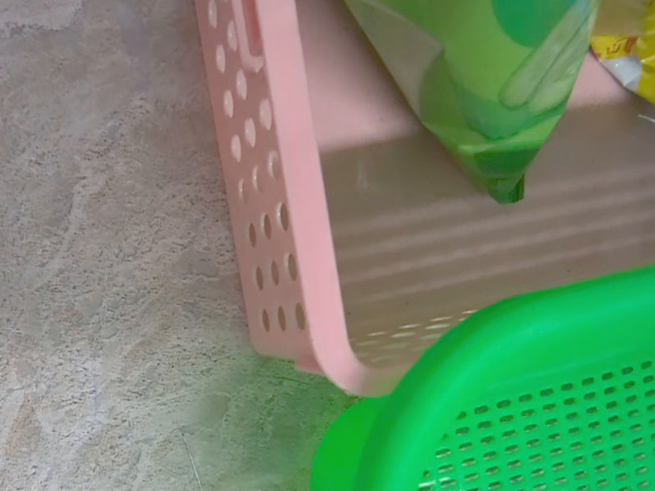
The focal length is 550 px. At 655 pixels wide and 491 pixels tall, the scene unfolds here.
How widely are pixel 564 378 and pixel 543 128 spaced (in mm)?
112

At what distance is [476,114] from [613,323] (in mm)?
75

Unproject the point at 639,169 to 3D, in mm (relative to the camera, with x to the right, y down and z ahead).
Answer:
(138, -28, 329)

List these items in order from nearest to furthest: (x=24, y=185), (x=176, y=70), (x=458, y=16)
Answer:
(x=458, y=16) < (x=24, y=185) < (x=176, y=70)

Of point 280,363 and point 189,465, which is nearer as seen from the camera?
point 189,465

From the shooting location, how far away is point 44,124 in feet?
0.640

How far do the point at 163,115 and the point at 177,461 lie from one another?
4.99 inches

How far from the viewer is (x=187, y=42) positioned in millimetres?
226

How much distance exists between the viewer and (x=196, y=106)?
0.225 meters

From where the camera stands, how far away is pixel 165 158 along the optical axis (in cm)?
21.6

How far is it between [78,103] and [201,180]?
2.11 inches

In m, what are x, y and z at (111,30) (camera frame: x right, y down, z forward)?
(-0.082, -0.076, 0.212)

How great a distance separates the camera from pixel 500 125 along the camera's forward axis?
21.8cm

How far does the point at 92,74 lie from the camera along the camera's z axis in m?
0.206

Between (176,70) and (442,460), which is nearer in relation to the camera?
(176,70)

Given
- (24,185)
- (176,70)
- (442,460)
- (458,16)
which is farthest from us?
(442,460)

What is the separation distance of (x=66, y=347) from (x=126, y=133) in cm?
8.0

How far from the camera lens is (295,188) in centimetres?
15.0

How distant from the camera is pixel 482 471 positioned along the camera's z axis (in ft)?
0.853

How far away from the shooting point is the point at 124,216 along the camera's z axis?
0.205m

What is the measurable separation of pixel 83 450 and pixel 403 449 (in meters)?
0.119

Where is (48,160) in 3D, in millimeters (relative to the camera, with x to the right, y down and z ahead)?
(-102, -31, 194)
